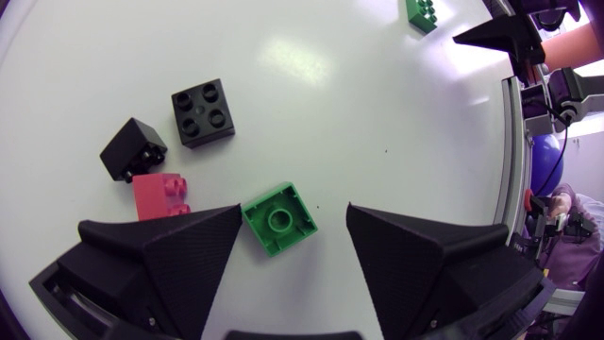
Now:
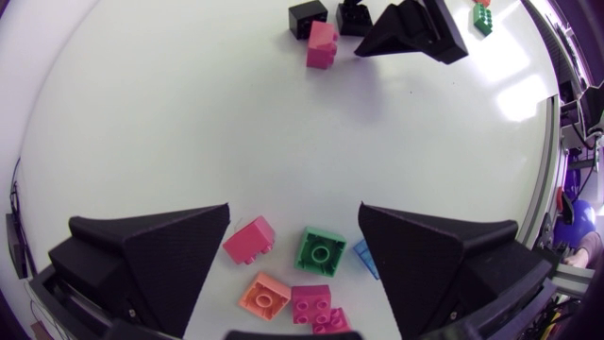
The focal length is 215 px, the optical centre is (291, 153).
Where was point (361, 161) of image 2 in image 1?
[268, 312]
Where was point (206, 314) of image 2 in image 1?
out of view
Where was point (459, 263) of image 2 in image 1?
on the gripper
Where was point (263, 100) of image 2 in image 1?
hidden
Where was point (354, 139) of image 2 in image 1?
[251, 297]
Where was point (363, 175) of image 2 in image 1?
[275, 322]
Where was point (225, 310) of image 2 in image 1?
out of view
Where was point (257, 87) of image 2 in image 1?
hidden
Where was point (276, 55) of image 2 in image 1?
[125, 213]
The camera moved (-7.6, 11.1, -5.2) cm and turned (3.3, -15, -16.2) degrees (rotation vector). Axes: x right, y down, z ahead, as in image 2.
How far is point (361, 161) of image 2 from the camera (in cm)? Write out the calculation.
Match in image 1: (268, 312)
Lens distortion: too large to triangulate
Depth by eye ≈ 17.4 cm
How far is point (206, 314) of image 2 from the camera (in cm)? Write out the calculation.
Match in image 1: out of view, so can't triangulate
Depth by eye ≈ 15.9 cm
